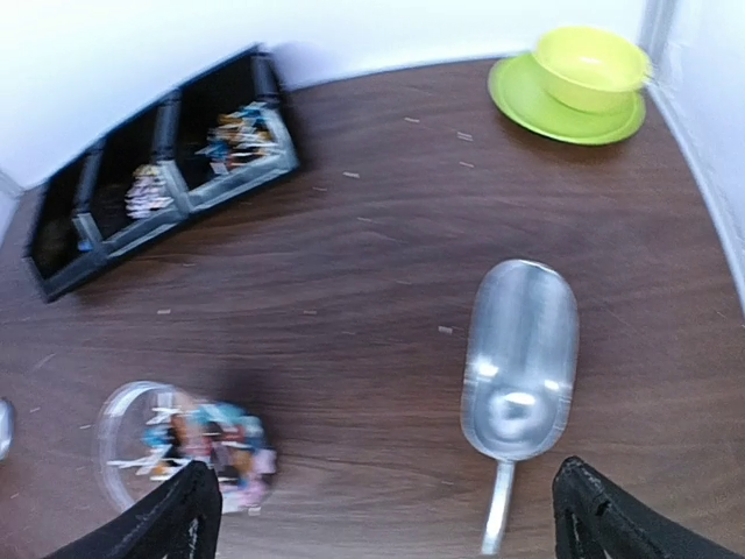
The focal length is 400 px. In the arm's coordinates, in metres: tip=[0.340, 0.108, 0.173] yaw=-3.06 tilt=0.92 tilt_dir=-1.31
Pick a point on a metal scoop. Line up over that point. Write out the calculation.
Metal scoop: at (520, 363)
Where the gripper would land: (442, 474)
Error right in the image ≈ 0.052 m
Error up in the image ≈ 0.056 m
Image right, in the arm's axes = (cos(yaw), sin(yaw)) = (cos(-3.06), sin(-3.06)) = (-0.997, -0.082)
Image up, in the arm's axes = (-sin(yaw), cos(yaw)) = (0.082, -0.997)
Move = error right × image right + error up × image up = 0.052 × (-0.997, -0.082) + 0.056 × (0.082, -0.997) = (-0.047, -0.060) m
New position = tip + move = (0.340, 0.108) + (-0.047, -0.060) = (0.293, 0.048) m
Length of the move = √((-0.047)² + (-0.060)²) = 0.076 m
Lined up already (within 0.02 m)? 0.076 ≥ 0.02, so no
